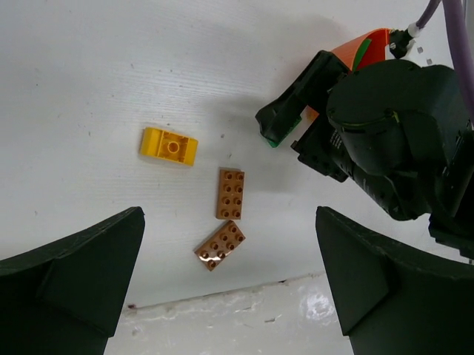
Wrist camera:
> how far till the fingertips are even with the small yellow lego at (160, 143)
Approximately 5.9 inches
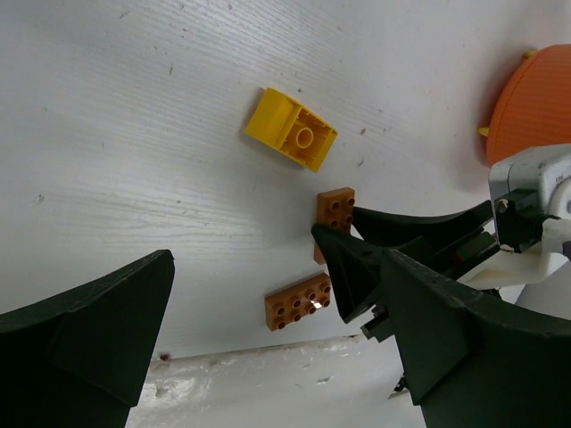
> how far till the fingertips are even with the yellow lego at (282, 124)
Approximately 3.9 inches
